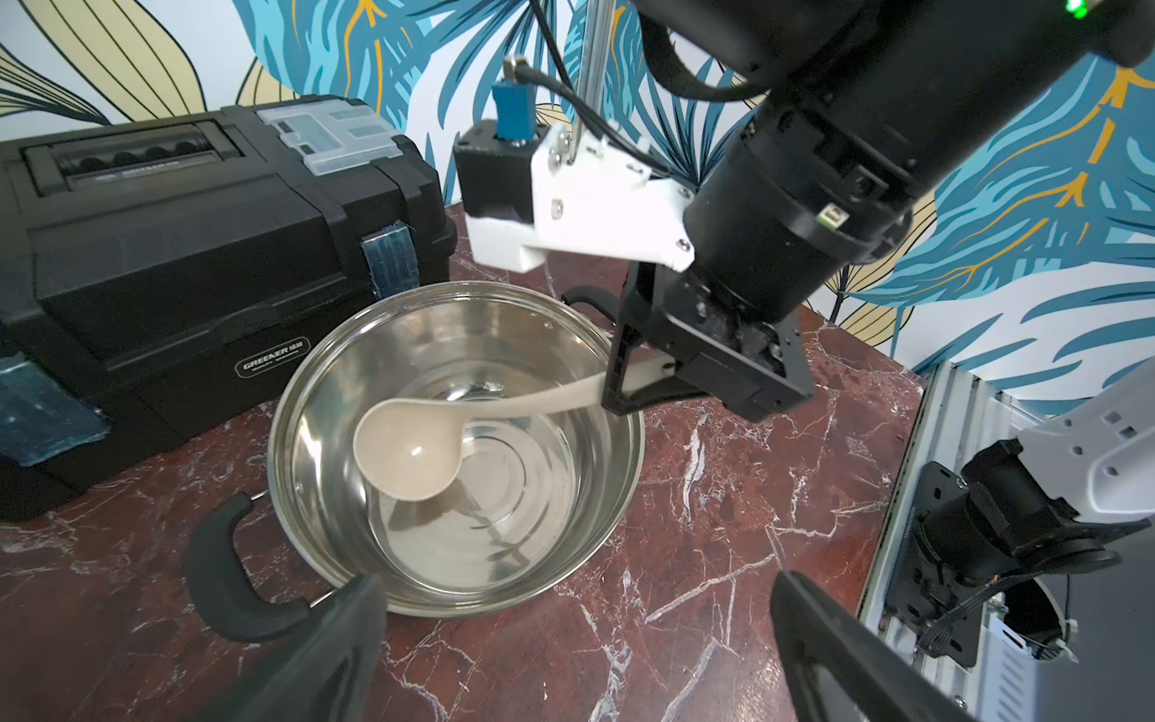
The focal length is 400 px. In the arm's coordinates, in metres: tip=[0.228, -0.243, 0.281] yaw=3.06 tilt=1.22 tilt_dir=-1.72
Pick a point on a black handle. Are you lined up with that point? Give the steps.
Black handle: pixel (238, 615)
Where the gripper would land if lowered straight down: (514, 701)
Offset right in the image ≈ -0.144 m
Offset up in the image ≈ 0.021 m
Image right, in the arm's axes = (cos(yaw), sin(yaw)) = (cos(3.06), sin(3.06)) = (-0.997, 0.082)
Image up, in the arm's axes = (-sin(yaw), cos(yaw)) = (-0.082, -0.997)
Move = offset right × image right + offset up × image up = -0.144 × (-0.997, 0.082) + 0.021 × (-0.082, -0.997) = (0.142, -0.033) m
New position = tip + move = (0.228, -0.243) + (0.142, -0.033) = (0.370, -0.276) m
Distance to move = √(0.142² + (-0.033)²) = 0.146 m
Lined up (within 0.02 m)? 0.146 ≥ 0.02, so no
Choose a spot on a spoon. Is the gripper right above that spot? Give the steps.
Spoon: pixel (406, 437)
Where the gripper would land if lowered straight down: (514, 701)
Offset right in the image ≈ -0.109 m
Offset up in the image ≈ 0.158 m
Image right, in the arm's axes = (cos(yaw), sin(yaw)) = (cos(3.06), sin(3.06)) = (-0.997, 0.082)
Image up, in the arm's axes = (-sin(yaw), cos(yaw)) = (-0.082, -0.997)
Move = offset right × image right + offset up × image up = -0.109 × (-0.997, 0.082) + 0.158 × (-0.082, -0.997) = (0.096, -0.166) m
New position = tip + move = (0.228, -0.243) + (0.096, -0.166) = (0.324, -0.409) m
Distance to move = √(0.096² + (-0.166)²) = 0.192 m
Lined up (within 0.02 m)? 0.192 ≥ 0.02, so no
